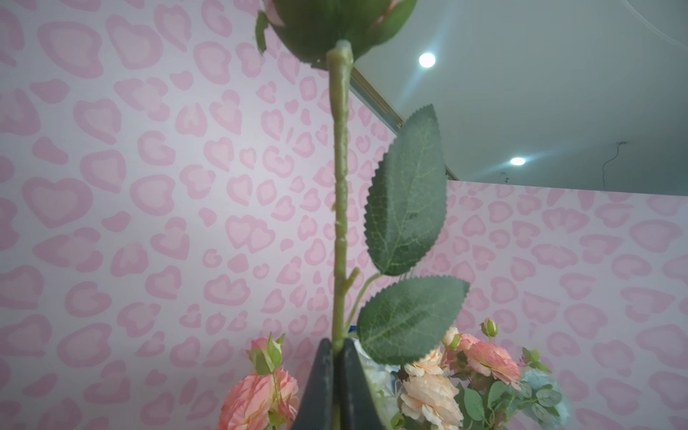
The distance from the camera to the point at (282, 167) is twenty-three inches.
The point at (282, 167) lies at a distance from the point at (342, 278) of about twenty-one inches.
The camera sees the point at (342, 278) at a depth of three inches.
